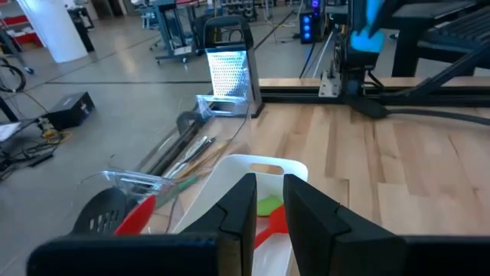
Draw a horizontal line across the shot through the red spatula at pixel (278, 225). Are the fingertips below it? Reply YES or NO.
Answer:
NO
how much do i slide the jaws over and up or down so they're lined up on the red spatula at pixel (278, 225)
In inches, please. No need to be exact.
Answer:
1 to the right, then 7 down
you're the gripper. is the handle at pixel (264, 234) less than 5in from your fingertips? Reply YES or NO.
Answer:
NO
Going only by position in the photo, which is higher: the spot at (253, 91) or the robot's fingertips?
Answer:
the spot at (253, 91)
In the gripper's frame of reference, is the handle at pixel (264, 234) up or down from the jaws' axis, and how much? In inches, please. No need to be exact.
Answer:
6 down
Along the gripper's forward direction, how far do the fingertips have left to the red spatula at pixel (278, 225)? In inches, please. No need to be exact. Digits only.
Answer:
7
